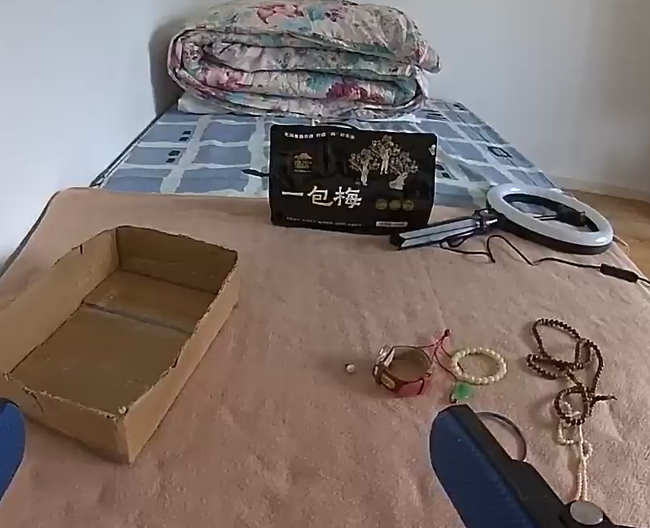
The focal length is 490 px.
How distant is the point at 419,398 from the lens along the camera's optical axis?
1.483ft

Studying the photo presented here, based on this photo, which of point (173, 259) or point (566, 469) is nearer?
point (566, 469)

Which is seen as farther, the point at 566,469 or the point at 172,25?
the point at 172,25

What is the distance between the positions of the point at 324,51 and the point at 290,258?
83.6cm

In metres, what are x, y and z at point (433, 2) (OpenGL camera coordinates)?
(0.446, 0.956, -1.633)

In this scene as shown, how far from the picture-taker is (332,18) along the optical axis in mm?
1209

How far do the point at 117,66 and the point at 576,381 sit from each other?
40.19 inches

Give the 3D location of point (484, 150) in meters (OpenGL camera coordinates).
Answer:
(0.437, 0.296, -1.256)

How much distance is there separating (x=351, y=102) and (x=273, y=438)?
3.684 ft

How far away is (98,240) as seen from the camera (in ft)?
1.72

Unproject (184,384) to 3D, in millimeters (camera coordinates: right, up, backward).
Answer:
(-127, -112, -432)

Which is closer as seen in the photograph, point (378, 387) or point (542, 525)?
point (542, 525)

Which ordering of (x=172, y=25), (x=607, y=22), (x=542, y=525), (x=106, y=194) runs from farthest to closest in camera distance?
(x=607, y=22) → (x=172, y=25) → (x=106, y=194) → (x=542, y=525)

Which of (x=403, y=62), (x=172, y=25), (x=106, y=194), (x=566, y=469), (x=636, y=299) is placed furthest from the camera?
(x=172, y=25)

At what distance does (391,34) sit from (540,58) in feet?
3.00

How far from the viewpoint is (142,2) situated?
1056mm

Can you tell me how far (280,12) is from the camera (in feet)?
3.93

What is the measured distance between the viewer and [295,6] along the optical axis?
1.21 meters

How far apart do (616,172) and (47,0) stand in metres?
2.30

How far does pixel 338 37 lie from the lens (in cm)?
121.1

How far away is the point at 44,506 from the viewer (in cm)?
29.7

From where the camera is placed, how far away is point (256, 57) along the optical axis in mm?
1244

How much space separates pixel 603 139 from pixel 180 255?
2.08 m
